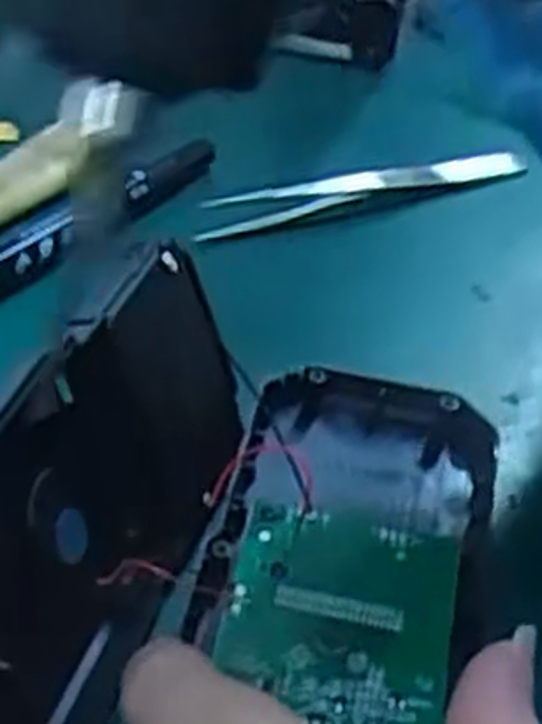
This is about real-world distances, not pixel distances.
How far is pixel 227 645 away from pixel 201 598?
1.2cm

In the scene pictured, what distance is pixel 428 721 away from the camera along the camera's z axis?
0.21m

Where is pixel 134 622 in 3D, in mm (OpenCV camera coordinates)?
(-27, 51, 230)

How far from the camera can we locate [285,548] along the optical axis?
0.24 metres

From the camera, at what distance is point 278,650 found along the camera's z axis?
8.78 inches

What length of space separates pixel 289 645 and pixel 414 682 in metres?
0.02

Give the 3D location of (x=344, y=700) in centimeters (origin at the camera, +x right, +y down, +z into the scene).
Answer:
(1.4, 6.2, 21.6)

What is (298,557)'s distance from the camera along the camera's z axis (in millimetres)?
241

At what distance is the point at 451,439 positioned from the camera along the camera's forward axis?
0.28m

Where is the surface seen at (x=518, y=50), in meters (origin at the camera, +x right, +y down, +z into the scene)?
(0.036, -0.045, 0.192)

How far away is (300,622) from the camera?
0.750ft

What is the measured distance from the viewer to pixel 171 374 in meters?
0.28

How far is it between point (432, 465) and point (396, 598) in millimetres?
52

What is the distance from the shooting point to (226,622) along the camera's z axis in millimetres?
228

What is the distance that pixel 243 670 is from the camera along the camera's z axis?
0.22 meters
